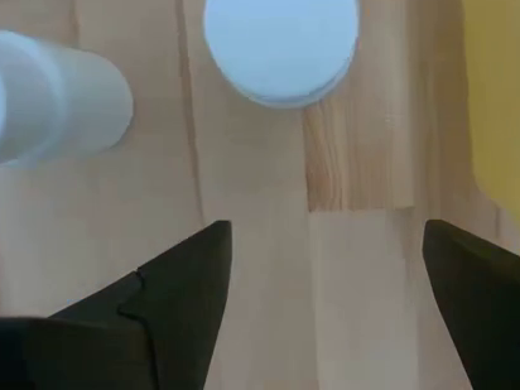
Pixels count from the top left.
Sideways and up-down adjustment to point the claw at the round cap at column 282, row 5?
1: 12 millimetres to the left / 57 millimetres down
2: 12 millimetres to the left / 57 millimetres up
2
